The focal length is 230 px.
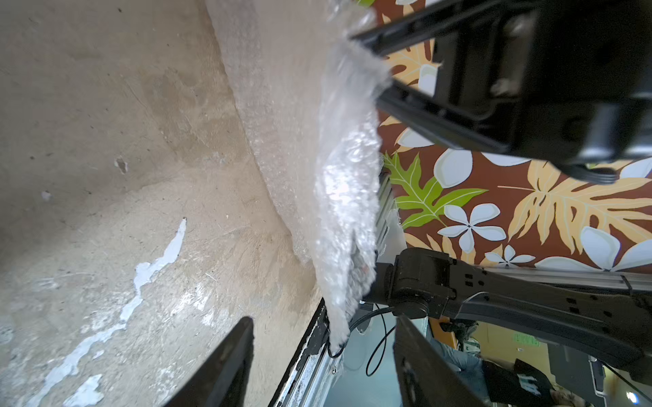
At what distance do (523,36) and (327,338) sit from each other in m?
0.355

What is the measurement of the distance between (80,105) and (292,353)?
0.282 m

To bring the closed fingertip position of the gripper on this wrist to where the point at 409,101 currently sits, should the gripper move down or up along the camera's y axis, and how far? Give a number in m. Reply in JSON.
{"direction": "up", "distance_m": 0.095}

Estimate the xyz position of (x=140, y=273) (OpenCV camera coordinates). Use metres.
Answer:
(-0.125, 0.047, 0.155)

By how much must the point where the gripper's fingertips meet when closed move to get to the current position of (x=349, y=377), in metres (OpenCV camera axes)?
(0.040, 0.215, 0.270)

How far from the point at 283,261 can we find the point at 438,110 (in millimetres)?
218

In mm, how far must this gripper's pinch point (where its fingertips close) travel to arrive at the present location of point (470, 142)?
107

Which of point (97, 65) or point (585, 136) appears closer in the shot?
point (585, 136)

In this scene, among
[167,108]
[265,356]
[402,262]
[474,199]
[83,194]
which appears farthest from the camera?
[474,199]

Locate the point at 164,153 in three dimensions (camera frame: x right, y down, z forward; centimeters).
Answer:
(-12.1, -3.3, 17.2)

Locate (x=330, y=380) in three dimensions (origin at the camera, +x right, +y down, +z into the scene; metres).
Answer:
(0.008, 0.241, 0.326)

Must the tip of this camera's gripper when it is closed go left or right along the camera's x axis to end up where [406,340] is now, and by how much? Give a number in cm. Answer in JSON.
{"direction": "right", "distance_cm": 3.0}

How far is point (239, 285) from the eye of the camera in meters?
0.217

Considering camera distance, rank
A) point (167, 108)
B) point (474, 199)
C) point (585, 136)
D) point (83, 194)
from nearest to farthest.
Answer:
point (585, 136) < point (83, 194) < point (167, 108) < point (474, 199)

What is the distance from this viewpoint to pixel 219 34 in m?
0.218

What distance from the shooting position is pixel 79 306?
0.427ft

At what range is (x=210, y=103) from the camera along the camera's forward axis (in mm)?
205

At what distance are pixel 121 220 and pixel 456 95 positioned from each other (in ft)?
0.710

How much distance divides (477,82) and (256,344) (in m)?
0.266

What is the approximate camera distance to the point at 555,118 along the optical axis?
3.76 inches

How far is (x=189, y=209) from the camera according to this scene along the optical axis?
0.184 metres

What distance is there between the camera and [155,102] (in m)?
0.169

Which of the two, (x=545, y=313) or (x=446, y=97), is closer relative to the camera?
(x=446, y=97)

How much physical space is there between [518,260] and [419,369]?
69.2cm

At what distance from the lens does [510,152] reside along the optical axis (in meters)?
0.110

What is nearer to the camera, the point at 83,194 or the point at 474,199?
the point at 83,194

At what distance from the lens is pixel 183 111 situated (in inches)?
7.30
